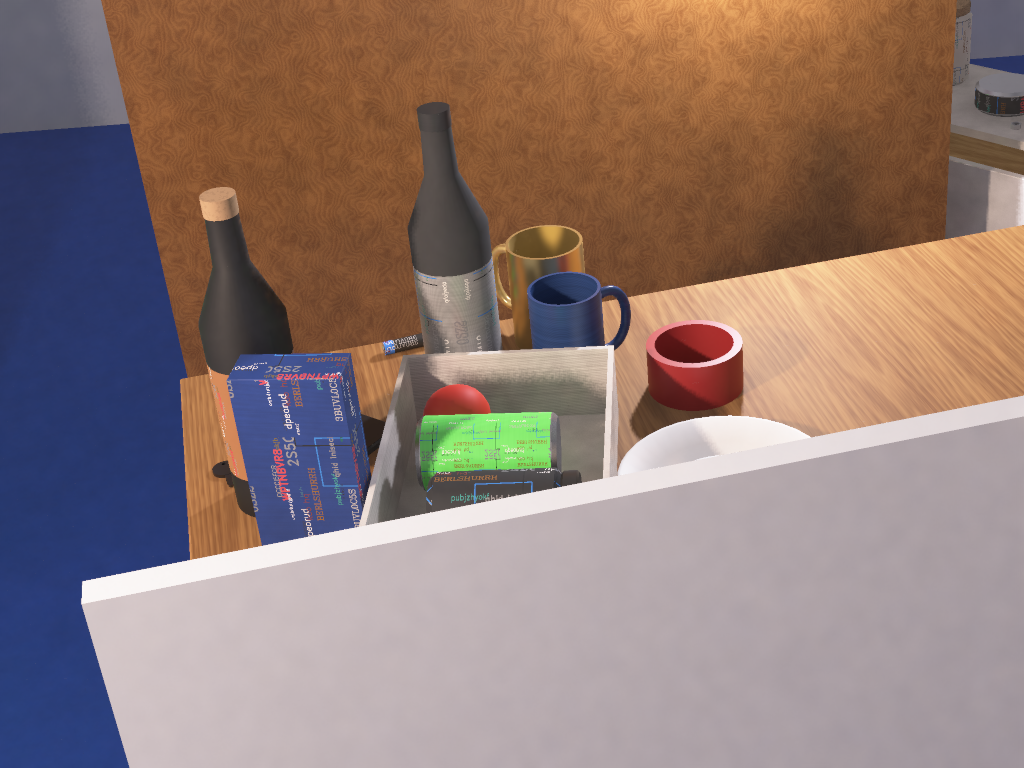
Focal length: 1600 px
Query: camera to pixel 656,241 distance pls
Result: 1.99 m
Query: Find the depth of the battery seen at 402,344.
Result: 1.67 m
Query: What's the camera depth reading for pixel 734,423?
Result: 1.47 m
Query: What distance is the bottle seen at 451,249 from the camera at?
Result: 1.47 m
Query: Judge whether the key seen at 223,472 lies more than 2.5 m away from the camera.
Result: no
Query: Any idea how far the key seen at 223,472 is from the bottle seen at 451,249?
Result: 0.30 m
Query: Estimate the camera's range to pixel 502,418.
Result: 1.39 m
